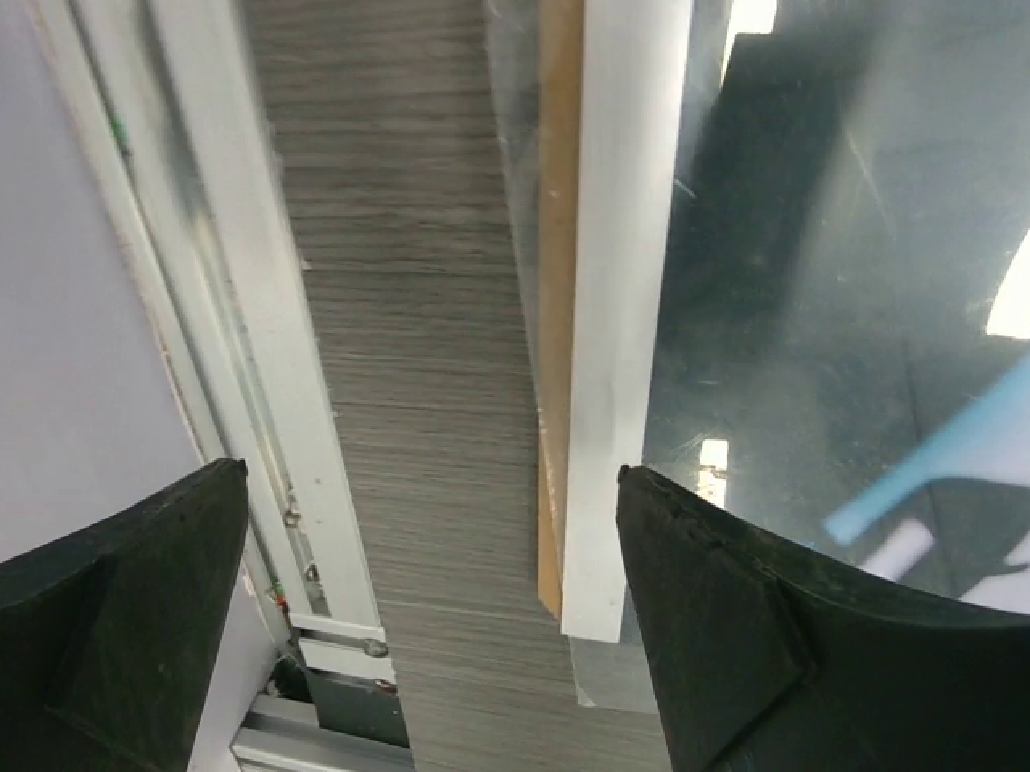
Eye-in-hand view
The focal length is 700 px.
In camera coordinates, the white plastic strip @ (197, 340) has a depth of 21cm.
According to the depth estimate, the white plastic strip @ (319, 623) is 28cm from the camera.
